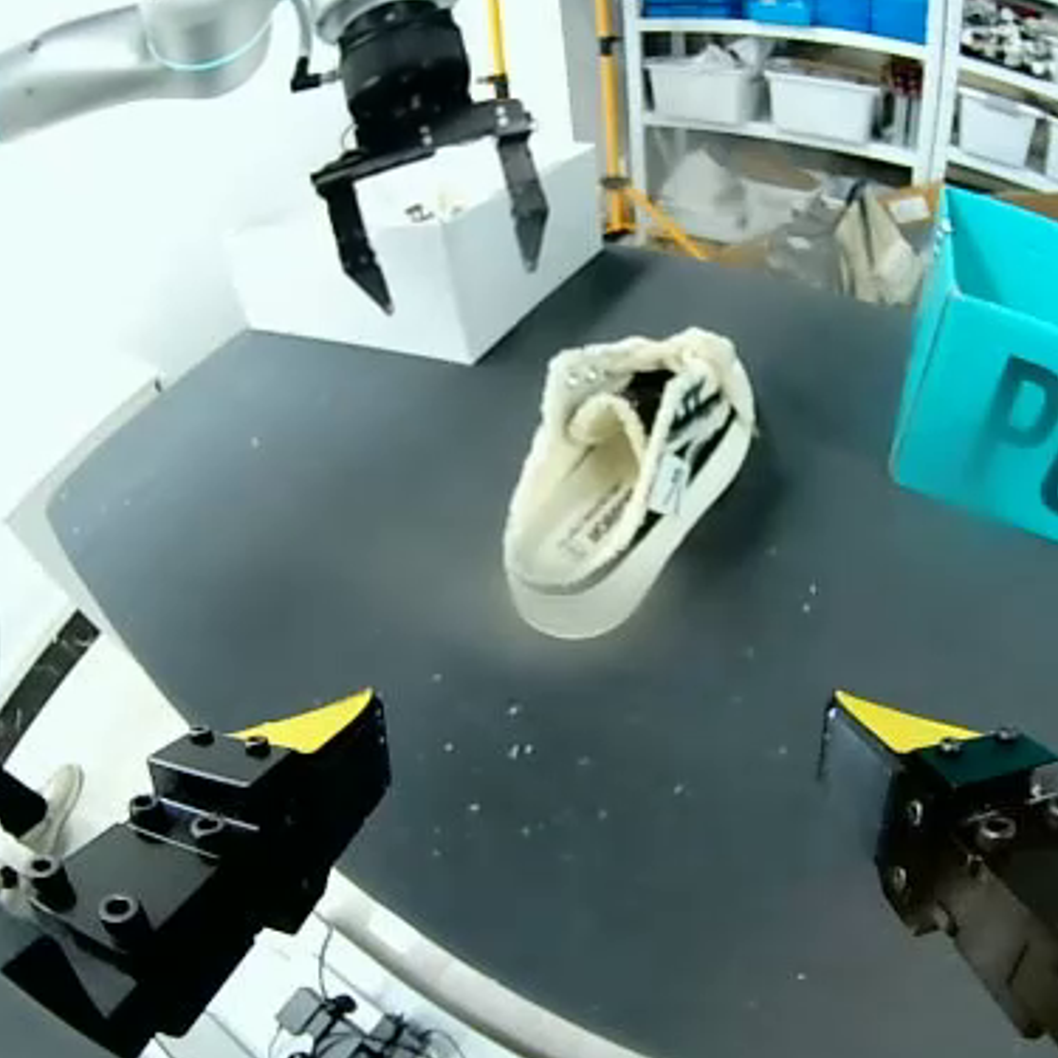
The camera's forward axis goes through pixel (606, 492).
Query: Using the camera axes x right, y down, z forward, what are the x, y, z coordinates of the shoe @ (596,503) in cm?
Result: (-0.5, 0.4, 35.7)
